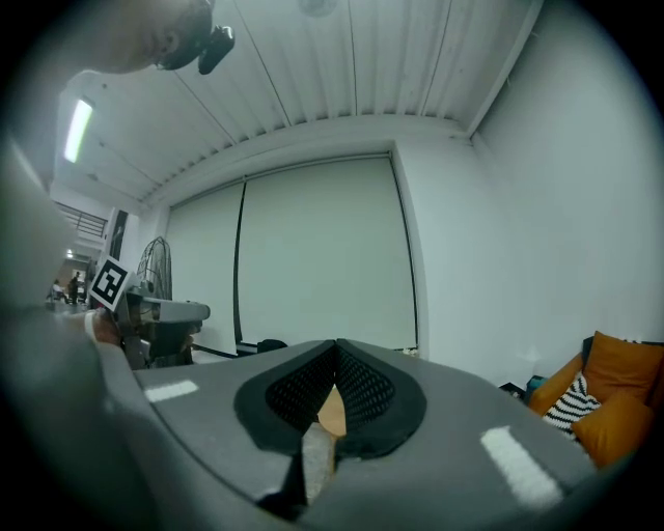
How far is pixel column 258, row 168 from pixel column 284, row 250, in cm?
Approx. 111.4 centimetres
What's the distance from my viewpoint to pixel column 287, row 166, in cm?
Approx. 160.3 centimetres
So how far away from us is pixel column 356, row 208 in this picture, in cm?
Approx. 141.5 centimetres
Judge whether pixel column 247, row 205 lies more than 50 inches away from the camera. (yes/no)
Yes
